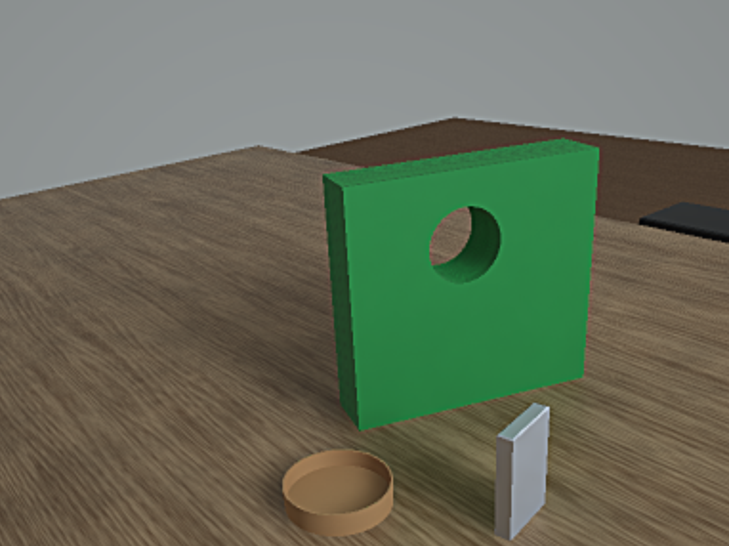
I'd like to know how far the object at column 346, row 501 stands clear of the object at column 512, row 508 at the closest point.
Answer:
Around 5.8 centimeters
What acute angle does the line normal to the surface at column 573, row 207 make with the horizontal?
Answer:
Around 0 degrees
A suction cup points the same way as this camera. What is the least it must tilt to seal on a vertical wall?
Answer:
Around 20 degrees
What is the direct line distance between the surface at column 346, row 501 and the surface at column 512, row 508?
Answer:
Around 9.3 centimeters
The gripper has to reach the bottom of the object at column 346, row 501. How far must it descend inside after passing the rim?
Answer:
Around 1.1 centimeters
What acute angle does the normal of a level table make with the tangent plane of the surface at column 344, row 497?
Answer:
Around 90 degrees
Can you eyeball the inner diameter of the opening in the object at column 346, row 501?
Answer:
Around 6.0 centimeters
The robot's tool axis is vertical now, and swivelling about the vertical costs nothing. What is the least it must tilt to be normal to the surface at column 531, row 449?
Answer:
Around 90 degrees
